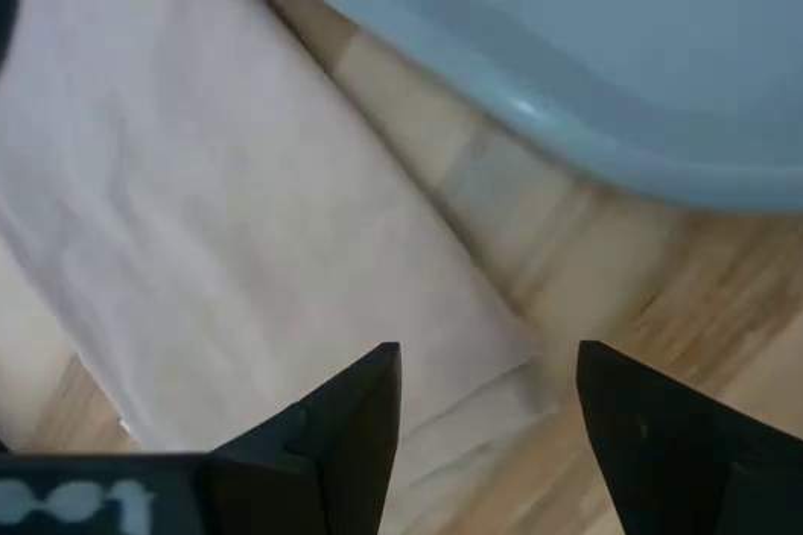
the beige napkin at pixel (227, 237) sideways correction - left by 81mm
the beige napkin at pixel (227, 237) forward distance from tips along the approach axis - 54mm
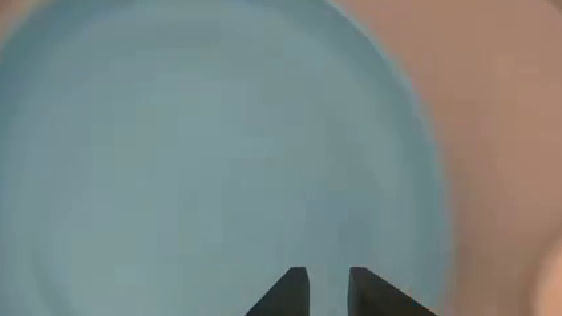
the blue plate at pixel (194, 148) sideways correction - left by 57mm
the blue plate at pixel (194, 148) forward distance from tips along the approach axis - 121mm
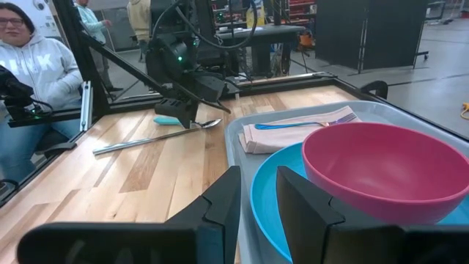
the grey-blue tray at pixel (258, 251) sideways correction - right by 13mm
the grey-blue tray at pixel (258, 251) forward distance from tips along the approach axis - 89mm
